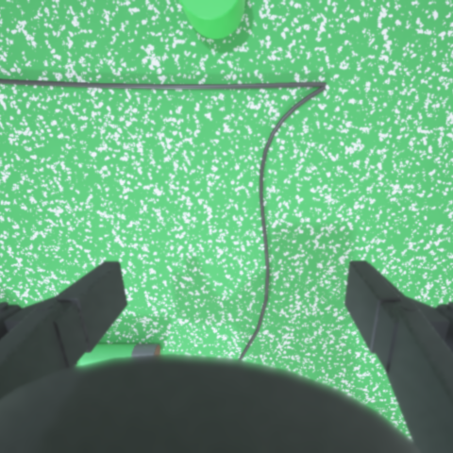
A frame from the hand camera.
1. how far forward along the gripper's axis is the battery relative to the finger tips
approximately 7.7 cm
2. Measure the sideways offset of the battery from the jaws.
left: 11.0 cm
3. Should the end effector go left or right so it's aligned with pixel <315, 304>?
right
4. Work out how far left or right pixel <6, 152> is from the claw.
left: 17.6 cm
